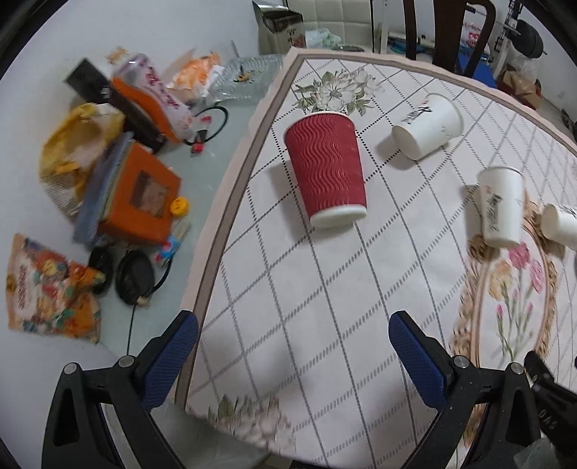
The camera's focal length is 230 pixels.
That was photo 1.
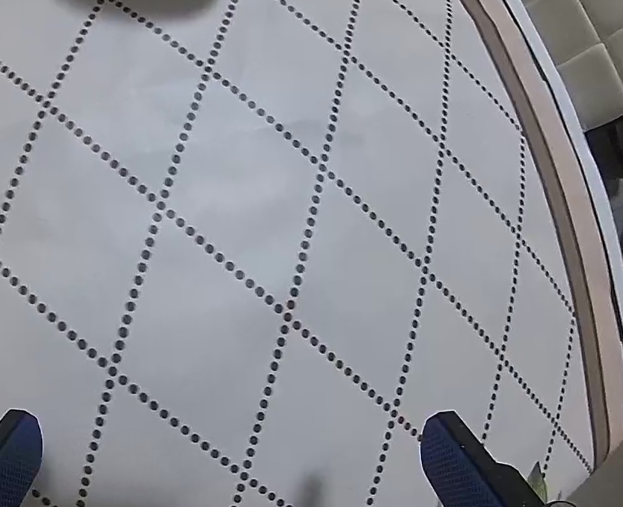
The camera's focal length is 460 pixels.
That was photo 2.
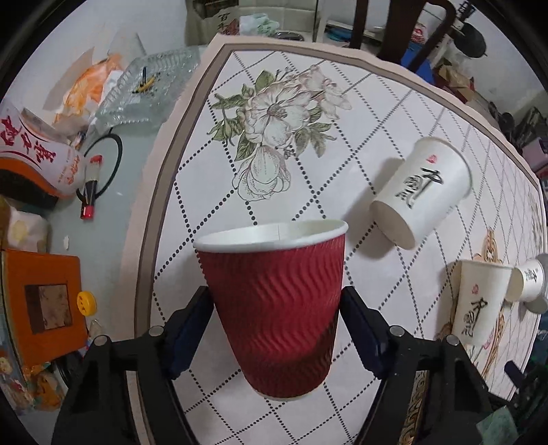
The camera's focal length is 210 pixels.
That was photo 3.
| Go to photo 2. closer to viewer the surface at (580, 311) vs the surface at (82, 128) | The surface at (82, 128). |
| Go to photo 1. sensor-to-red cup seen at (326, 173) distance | 0.218 metres. |
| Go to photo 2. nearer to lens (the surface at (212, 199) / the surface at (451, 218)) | The surface at (212, 199). |
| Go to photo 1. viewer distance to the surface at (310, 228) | 0.275 metres. |
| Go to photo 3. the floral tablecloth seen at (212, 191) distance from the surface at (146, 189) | 0.075 metres. |
